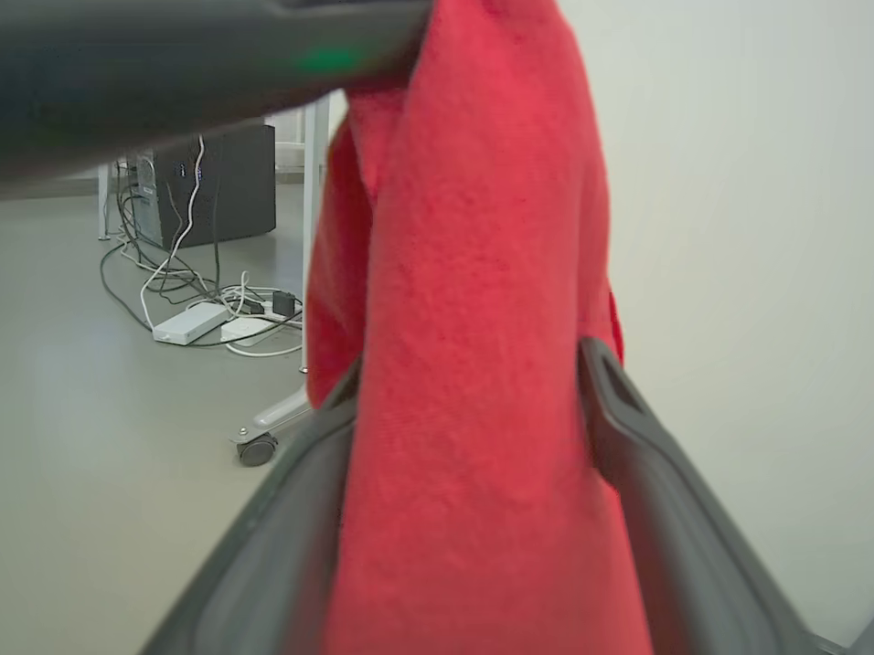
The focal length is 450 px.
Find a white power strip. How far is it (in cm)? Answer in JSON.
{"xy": [187, 321], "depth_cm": 117.7}
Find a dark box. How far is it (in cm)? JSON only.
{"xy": [212, 182], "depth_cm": 175.1}
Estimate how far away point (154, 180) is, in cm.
155.3
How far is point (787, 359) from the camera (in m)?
0.511
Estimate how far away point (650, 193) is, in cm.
53.2
